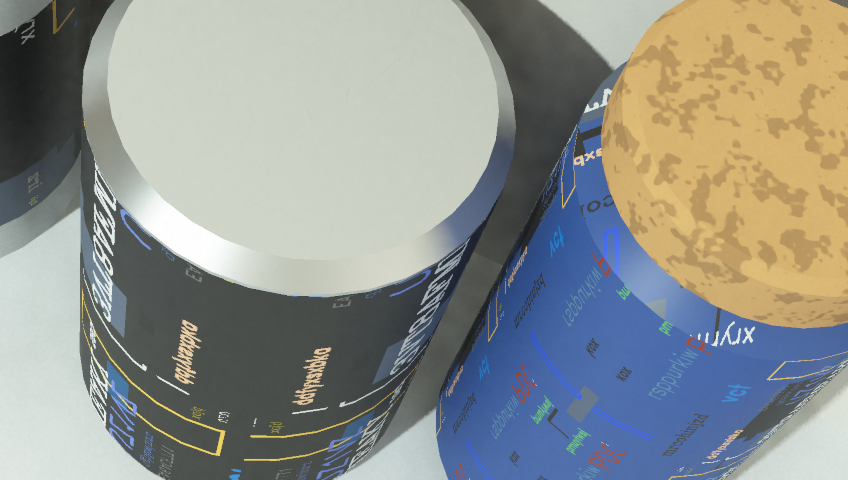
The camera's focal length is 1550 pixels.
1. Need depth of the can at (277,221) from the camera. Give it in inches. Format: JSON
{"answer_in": 9.7}
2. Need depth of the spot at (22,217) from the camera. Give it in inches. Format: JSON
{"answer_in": 13.5}
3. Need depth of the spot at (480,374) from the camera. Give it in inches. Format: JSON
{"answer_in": 12.2}
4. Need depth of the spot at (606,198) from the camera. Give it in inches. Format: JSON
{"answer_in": 9.7}
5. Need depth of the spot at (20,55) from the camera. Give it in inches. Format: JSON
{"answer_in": 11.5}
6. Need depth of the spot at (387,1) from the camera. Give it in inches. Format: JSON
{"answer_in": 10.7}
